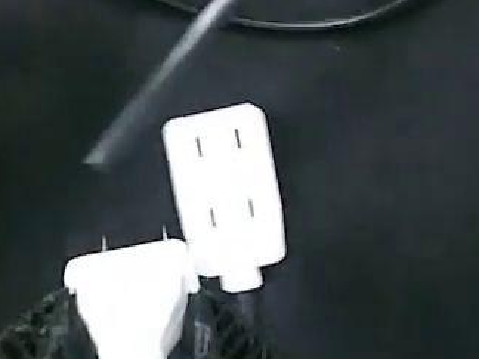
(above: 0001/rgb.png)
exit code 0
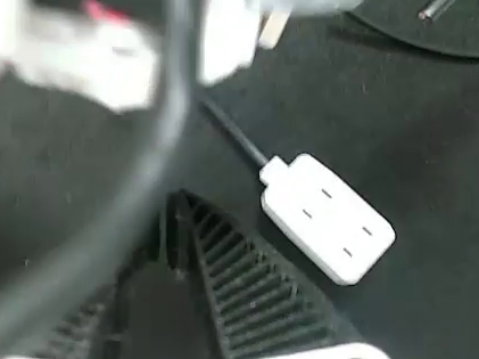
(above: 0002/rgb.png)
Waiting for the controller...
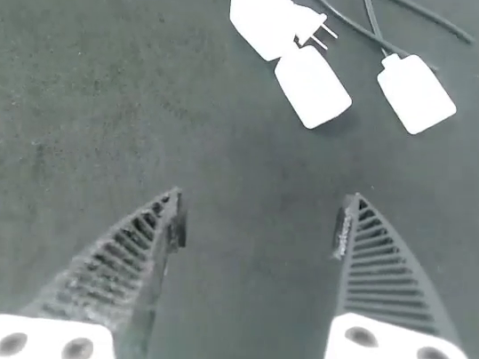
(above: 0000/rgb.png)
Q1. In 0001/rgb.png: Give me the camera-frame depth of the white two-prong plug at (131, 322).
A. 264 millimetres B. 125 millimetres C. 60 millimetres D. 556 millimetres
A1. B

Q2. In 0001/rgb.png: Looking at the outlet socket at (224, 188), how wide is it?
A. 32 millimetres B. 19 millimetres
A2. A

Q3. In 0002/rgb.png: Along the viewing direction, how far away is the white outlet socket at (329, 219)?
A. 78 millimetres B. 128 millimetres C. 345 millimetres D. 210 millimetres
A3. D

